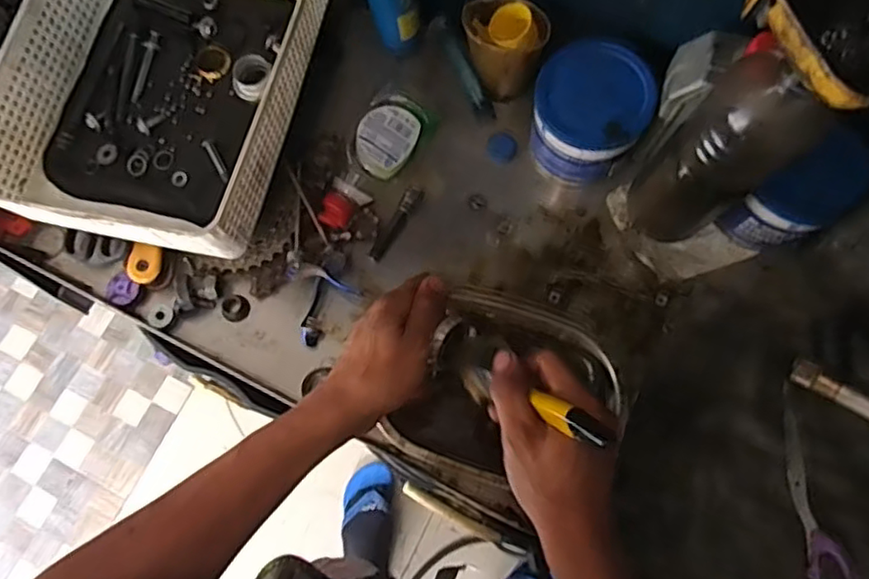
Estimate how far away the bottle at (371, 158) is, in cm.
63.2
